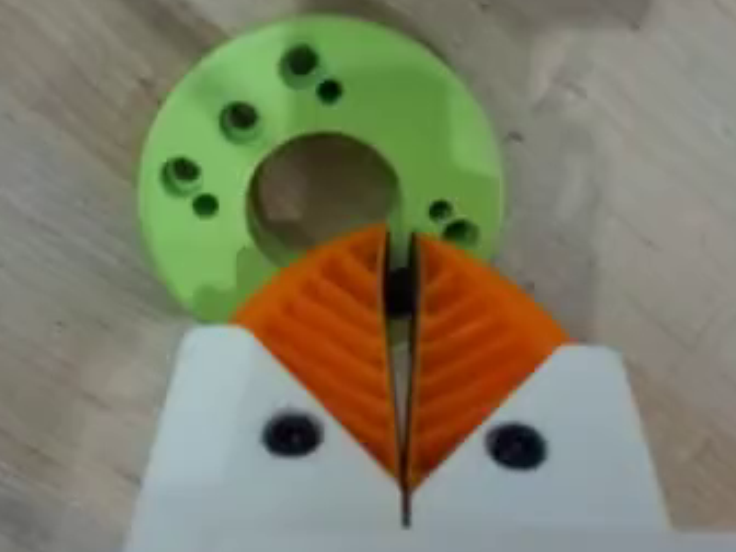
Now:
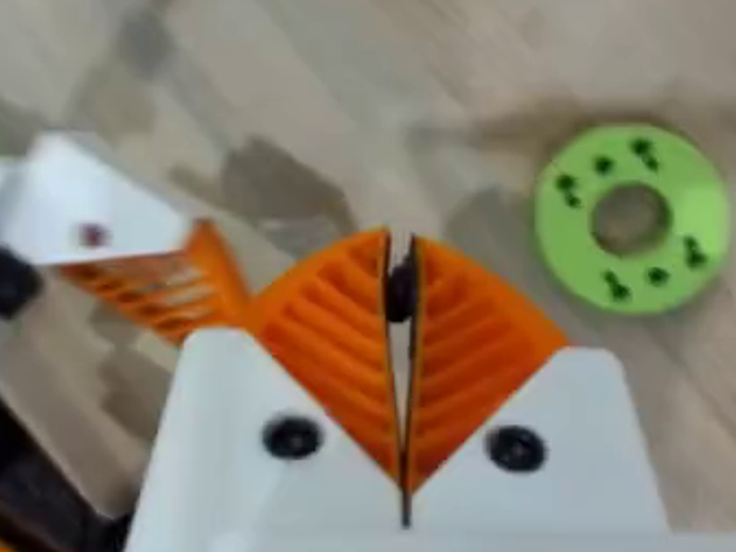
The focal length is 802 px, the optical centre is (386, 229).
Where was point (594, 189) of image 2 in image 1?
[241, 163]
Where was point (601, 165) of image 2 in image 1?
[246, 110]
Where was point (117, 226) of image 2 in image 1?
out of view
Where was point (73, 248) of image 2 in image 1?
out of view
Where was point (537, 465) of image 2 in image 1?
on the gripper
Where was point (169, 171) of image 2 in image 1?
out of view
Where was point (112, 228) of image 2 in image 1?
out of view
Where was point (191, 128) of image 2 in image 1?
out of view
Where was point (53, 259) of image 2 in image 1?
out of view
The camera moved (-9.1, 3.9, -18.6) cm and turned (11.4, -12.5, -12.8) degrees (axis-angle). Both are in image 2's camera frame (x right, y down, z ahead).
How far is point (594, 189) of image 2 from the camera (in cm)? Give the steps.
Same point in image 1: (241, 163)
Lens distortion: small
Corrected for the turn = (241, 163) rotated by (-11.4, 12.5, 12.8) degrees = (417, 312)
Disparity in x = 417 − 594 = -177 px
Pixels from centre = 417 − 386 = 31 px
Depth = (focal length × move right − pixels from centre × move ahead) / disparity = (802 × (-9.1) − 31 × (-18.6)) / (-177) = (-7298.2 − (-576.6)) / (-177) = -6721.6 / (-177) = 38.0 cm
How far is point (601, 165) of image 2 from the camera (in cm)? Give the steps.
Same point in image 1: (246, 110)
Lens distortion: small
Corrected for the turn = (246, 110) rotated by (-11.4, 12.5, 12.8) degrees = (434, 262)
Disparity in x = 434 − 601 = -167 px
Pixels from centre = 434 − 386 = 48 px
Depth = (focal length × move right − pixels from centre × move ahead) / disparity = (802 × (-9.1) − 48 × (-18.6)) / (-167) = (-7298.2 − (-892.8)) / (-167) = -6405.4 / (-167) = 38.4 cm
